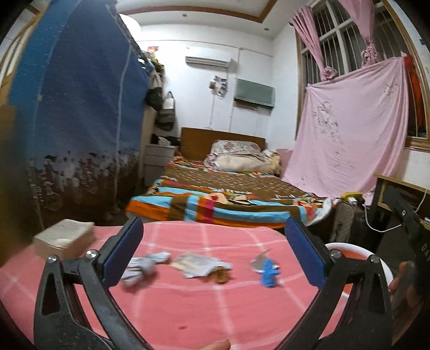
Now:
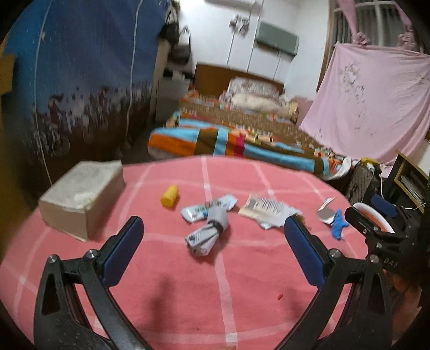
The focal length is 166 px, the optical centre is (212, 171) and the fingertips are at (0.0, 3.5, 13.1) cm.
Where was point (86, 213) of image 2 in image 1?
[64, 250]
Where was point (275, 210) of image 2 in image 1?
[200, 263]
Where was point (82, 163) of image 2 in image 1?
[66, 220]
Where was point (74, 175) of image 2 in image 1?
[59, 226]
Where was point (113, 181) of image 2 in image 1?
[85, 235]
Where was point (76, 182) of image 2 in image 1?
[60, 231]
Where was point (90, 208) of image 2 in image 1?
[67, 248]
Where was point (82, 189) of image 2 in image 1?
[63, 236]
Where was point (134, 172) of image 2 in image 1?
[103, 232]
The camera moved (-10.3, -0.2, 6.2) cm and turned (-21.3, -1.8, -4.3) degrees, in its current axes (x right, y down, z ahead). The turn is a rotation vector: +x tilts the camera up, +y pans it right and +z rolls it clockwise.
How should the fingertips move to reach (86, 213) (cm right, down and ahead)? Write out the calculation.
In image 1: (64, 250)
Lens distortion: too large to triangulate
Estimated depth ~ 13.1 cm
Right of the camera ~ -12.9 cm
Down from the camera ~ 4.3 cm
Offset = (right, down, depth) - fingertips = (-12.9, 4.3, 13.1) - (0.0, 3.5, 13.1) = (-12.9, 0.8, 0.0) cm
Between the fingers? no
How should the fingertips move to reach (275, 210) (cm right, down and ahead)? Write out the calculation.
In image 1: (200, 263)
Lens distortion: too large to triangulate
Estimated depth ~ 20.7 cm
Right of the camera ~ 8.6 cm
Down from the camera ~ 5.3 cm
Offset = (right, down, depth) - fingertips = (8.6, 5.3, 20.7) - (0.0, 3.5, 13.1) = (8.6, 1.8, 7.6) cm
Between the fingers? no
